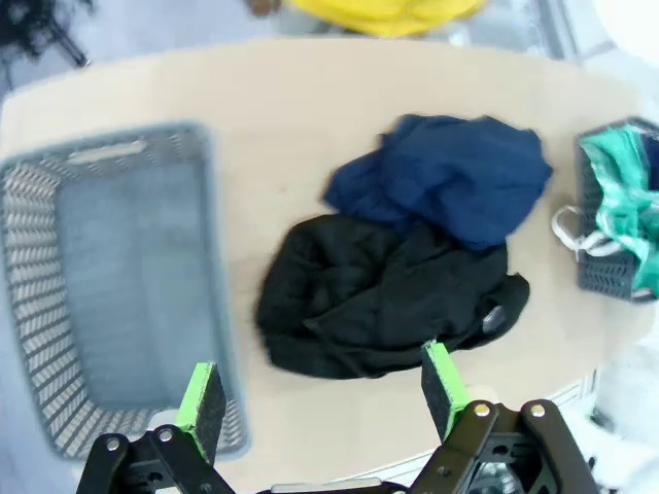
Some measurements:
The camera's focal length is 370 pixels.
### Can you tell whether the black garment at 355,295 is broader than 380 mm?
No.

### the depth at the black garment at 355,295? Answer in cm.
It's 39.5 cm away.

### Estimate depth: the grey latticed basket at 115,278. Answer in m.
It's about 0.383 m away.

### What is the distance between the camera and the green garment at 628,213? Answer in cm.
41.4 cm or so.

